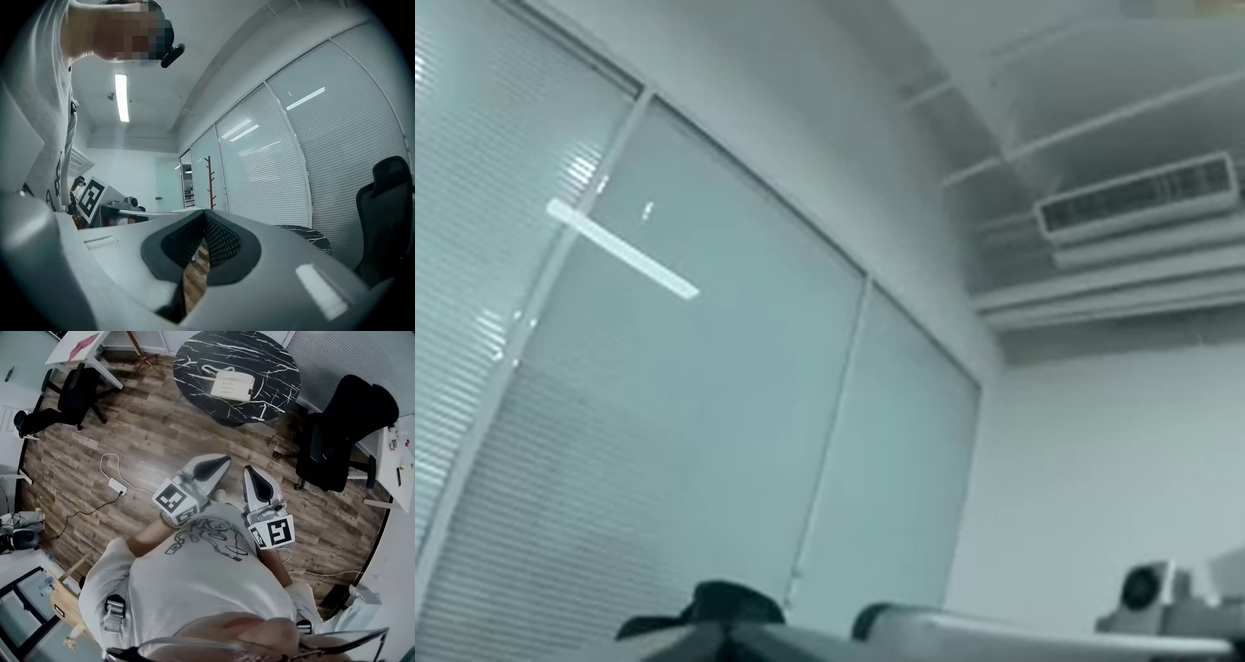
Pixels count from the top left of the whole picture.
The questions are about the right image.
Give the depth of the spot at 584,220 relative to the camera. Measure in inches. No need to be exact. 44 inches
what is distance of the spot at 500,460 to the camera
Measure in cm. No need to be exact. 86 centimeters
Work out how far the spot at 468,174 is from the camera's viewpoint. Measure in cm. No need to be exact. 91 centimeters
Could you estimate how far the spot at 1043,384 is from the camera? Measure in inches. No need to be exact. 103 inches
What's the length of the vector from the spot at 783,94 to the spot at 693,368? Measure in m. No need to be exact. 1.11 meters
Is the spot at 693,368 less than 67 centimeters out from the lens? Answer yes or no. no
